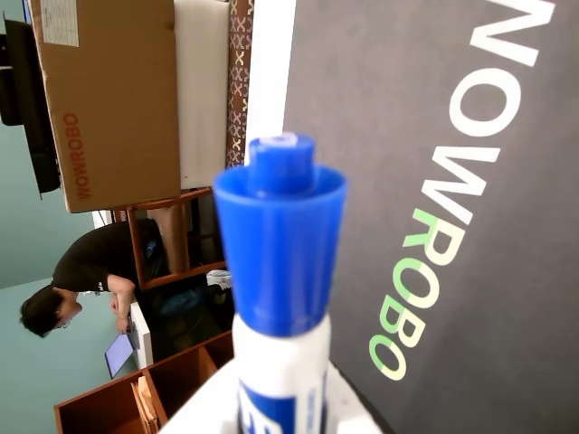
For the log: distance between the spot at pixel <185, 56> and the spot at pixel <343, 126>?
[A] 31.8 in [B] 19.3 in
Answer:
B
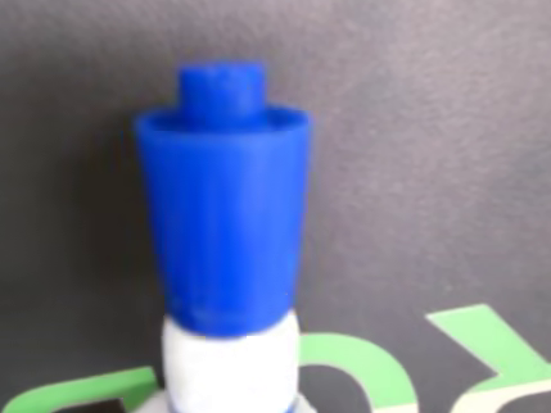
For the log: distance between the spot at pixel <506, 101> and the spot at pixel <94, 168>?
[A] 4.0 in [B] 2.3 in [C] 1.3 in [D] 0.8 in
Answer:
B
